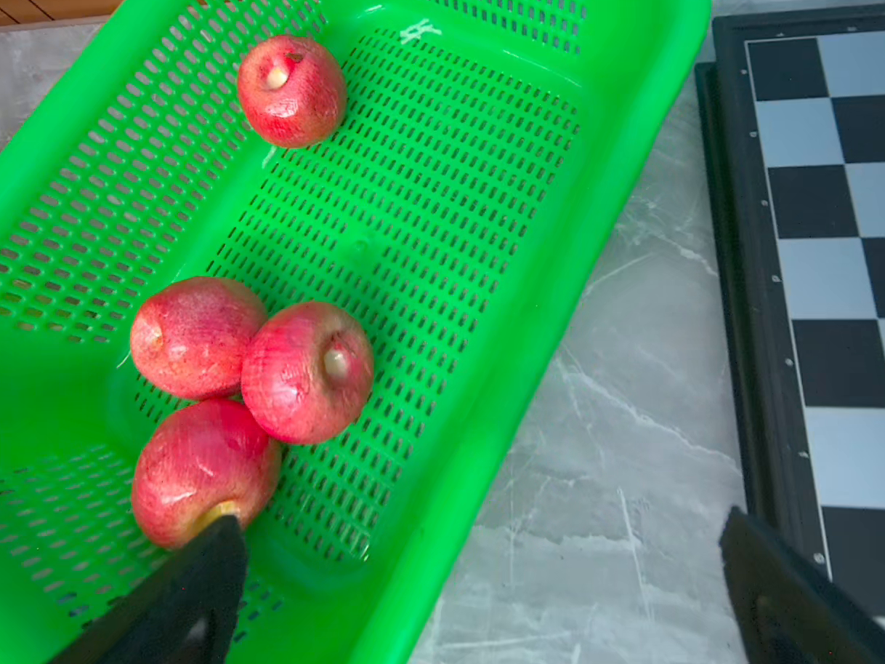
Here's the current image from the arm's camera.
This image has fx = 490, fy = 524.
<question>To back off from the red apple at pixel 309,363, should the gripper head left or right in the camera's view?</question>
<answer>right</answer>
<question>Where would you grab the red apple at pixel 309,363, its left or right side, to pull it out toward the nearest side edge of the image?</question>
<answer>left</answer>
